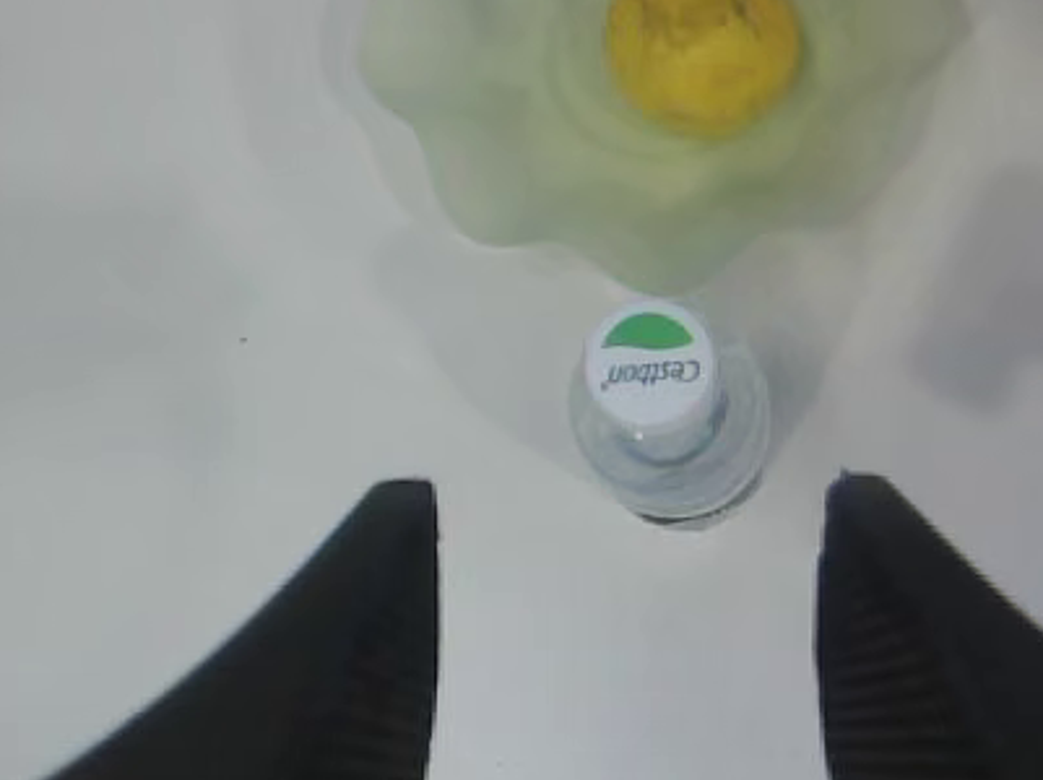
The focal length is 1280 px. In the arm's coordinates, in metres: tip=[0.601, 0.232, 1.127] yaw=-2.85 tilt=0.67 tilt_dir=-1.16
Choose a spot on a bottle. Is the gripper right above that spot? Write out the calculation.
Bottle: at (667, 393)
Where the gripper would land: (697, 611)
Error right in the image ≈ -0.002 m
Error up in the image ≈ 0.048 m
Image right, in the arm's axes = (cos(yaw), sin(yaw)) = (cos(-2.85), sin(-2.85)) = (-0.958, -0.287)
Image up, in the arm's axes = (-sin(yaw), cos(yaw)) = (0.287, -0.958)
Move = error right × image right + error up × image up = -0.002 × (-0.958, -0.287) + 0.048 × (0.287, -0.958) = (0.016, -0.045) m
New position = tip + move = (0.601, 0.232) + (0.016, -0.045) = (0.617, 0.187) m
Length of the move = √(0.016² + (-0.045)²) = 0.048 m
Lined up (within 0.02 m)? 0.048 ≥ 0.02, so no
